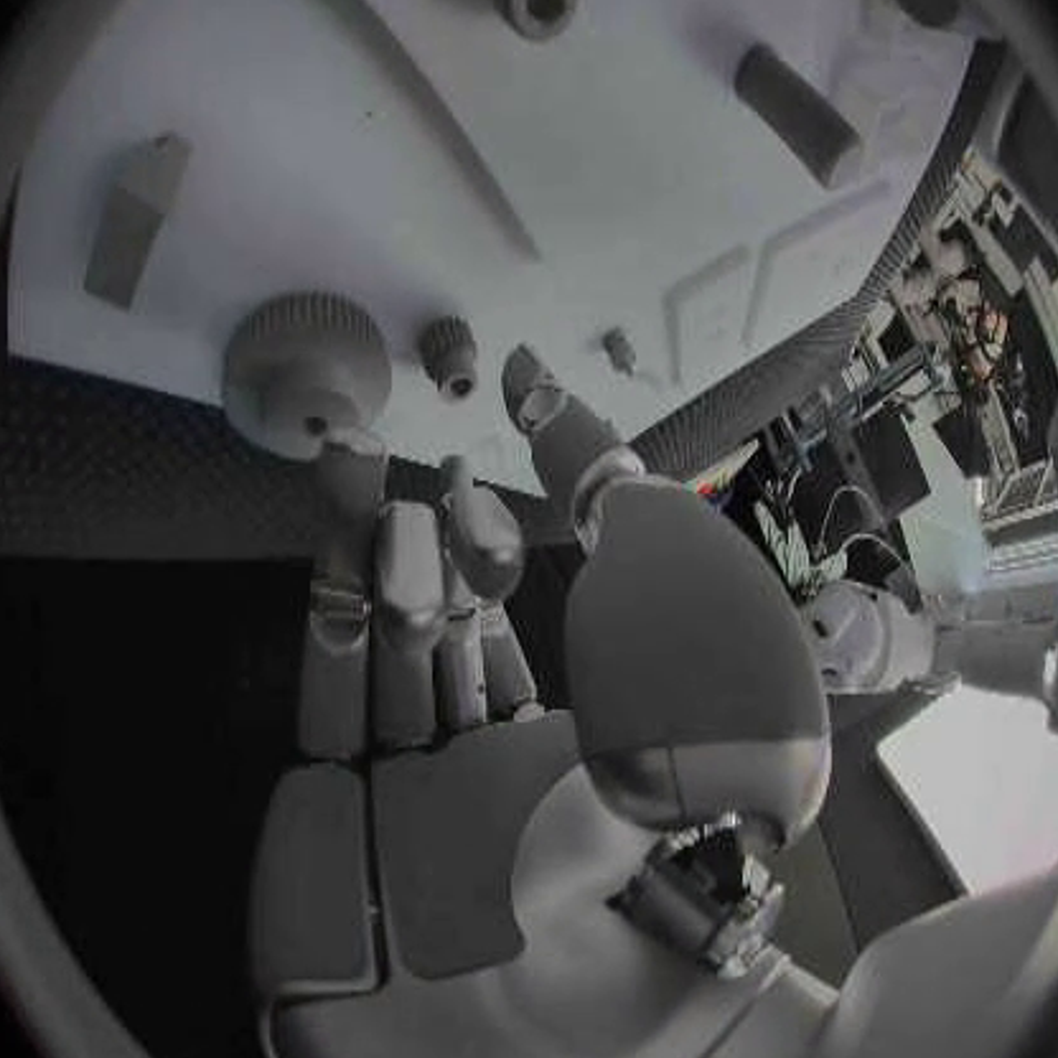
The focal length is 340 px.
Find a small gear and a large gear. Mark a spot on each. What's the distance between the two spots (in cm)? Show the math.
Small gear: pixel (448, 354), depth ≈ 11.5 cm
Large gear: pixel (309, 364), depth ≈ 8.5 cm
Difference across the image ≈ 3.8 cm
Depth difference = 11.5 - 8.5 = 3.0 cm
Total distance = √(difference across the image² + depth difference²) = √(3.8² + 3.0²) = 4.8 cm
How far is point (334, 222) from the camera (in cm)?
6.9
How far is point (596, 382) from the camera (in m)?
0.208
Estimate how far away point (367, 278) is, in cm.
8.9
